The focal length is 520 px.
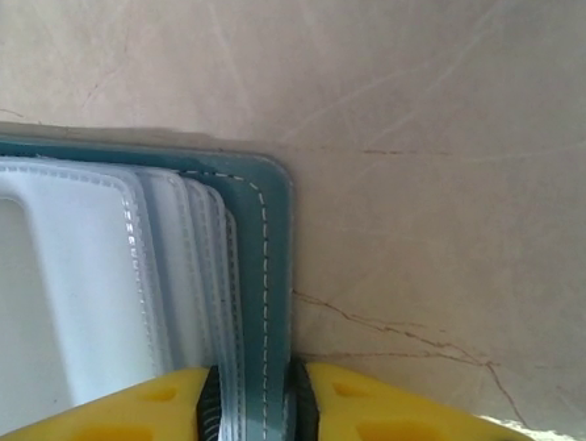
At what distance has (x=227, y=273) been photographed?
0.080 meters

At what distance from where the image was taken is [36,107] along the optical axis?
0.080m

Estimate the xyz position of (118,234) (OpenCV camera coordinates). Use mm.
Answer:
(-28, 2, 80)

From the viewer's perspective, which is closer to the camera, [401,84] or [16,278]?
[401,84]

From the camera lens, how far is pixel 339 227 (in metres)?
0.078

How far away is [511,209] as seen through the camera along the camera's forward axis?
7.1 cm

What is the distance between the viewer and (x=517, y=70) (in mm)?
63

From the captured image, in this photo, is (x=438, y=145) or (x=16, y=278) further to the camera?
(x=16, y=278)

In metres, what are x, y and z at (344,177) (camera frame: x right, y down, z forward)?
(0.007, -0.006, 0.074)

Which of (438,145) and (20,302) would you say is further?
(20,302)

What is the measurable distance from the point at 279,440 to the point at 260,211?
46 millimetres

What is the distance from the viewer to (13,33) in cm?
7.5

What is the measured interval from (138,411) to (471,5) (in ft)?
0.222

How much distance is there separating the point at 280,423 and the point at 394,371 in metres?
0.023

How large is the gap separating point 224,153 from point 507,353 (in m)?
0.052

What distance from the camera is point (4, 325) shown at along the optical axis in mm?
98

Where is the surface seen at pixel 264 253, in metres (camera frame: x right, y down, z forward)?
(-0.004, 0.005, 0.080)

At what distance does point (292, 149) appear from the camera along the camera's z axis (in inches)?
2.91

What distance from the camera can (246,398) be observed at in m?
0.093

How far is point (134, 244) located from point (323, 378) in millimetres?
36

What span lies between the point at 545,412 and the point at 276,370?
4.3 cm
